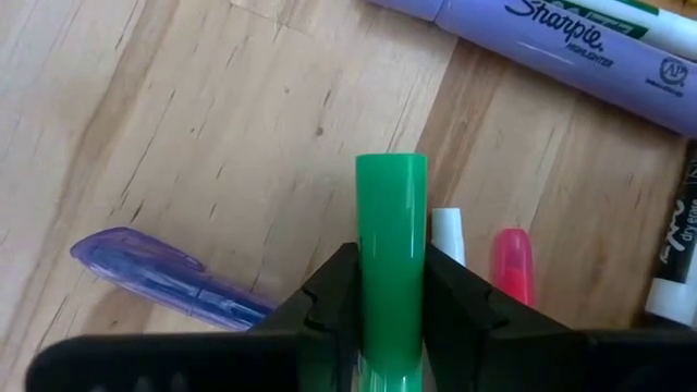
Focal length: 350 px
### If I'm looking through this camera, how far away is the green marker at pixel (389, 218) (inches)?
Approximately 2.9 inches

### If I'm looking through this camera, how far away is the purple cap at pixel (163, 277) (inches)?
Approximately 3.6 inches

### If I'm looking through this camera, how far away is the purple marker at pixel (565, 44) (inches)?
Approximately 3.8 inches

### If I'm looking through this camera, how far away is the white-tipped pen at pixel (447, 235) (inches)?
Approximately 4.0 inches

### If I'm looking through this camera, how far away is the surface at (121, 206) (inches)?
Approximately 4.0 inches

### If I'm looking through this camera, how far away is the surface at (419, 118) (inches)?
Approximately 4.2 inches

